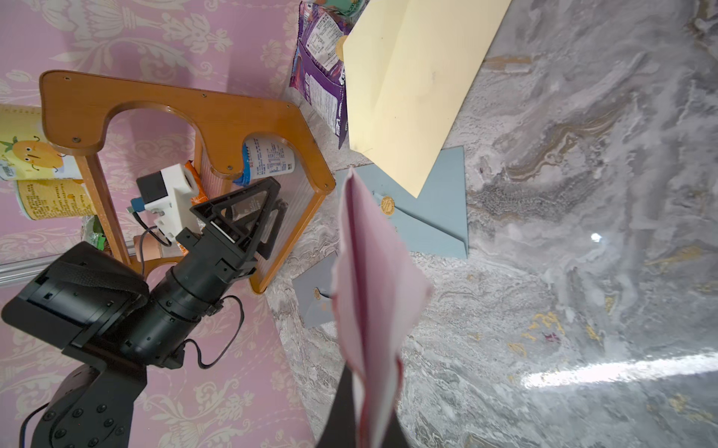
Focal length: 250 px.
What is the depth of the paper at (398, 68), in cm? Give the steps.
Actual size ≈ 14.7 cm
Edges: (344, 43), (463, 99)
Size in pixels = √((463 − 344)² + (99 − 43)²) = 132 px
Depth = focal length × actual size ÷ size in pixels = 250 × 14.7 ÷ 132 = 27.8 cm
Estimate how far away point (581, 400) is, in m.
0.216
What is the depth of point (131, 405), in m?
0.219
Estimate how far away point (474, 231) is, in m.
0.262
